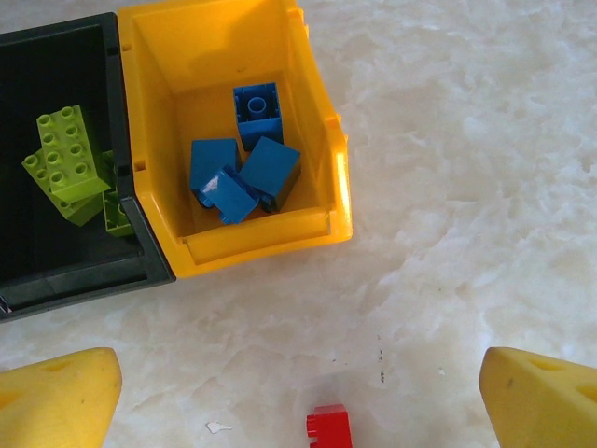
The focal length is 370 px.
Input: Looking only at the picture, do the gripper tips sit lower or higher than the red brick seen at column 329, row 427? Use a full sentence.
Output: In the picture, the gripper tips appear higher than the red brick seen at column 329, row 427.
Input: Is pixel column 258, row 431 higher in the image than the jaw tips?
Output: No.
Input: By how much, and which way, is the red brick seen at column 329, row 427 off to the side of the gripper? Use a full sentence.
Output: To line the gripper up with the red brick seen at column 329, row 427, it needs to move 1.7 cm right.
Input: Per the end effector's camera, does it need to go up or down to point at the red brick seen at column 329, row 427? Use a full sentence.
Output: In the wrist camera frame, the gripper points at the red brick seen at column 329, row 427 by going down.
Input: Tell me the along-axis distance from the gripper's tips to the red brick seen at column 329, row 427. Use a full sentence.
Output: Along the tool axis, the red brick seen at column 329, row 427 sits beyond the tool tip by 7.0 cm.
